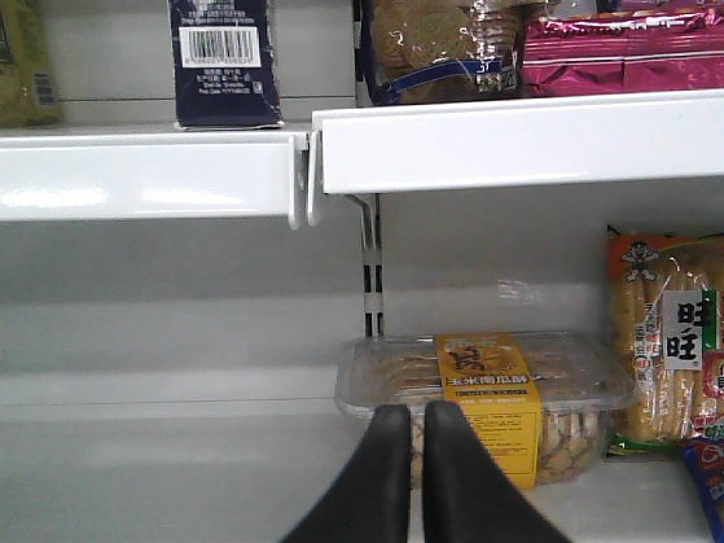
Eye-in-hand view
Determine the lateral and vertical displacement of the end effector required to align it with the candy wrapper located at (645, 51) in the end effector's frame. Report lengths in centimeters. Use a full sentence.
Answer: The in-plane displacement between the gripper axis and the candy wrapper located at (645, 51) amounts to 11.6 centimetres right and 6.7 centimetres up.
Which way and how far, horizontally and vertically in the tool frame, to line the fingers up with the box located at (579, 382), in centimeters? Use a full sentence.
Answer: The in-plane displacement from the gripper axis to the box located at (579, 382) amounts to 13.5 centimetres right and 18.0 centimetres down.
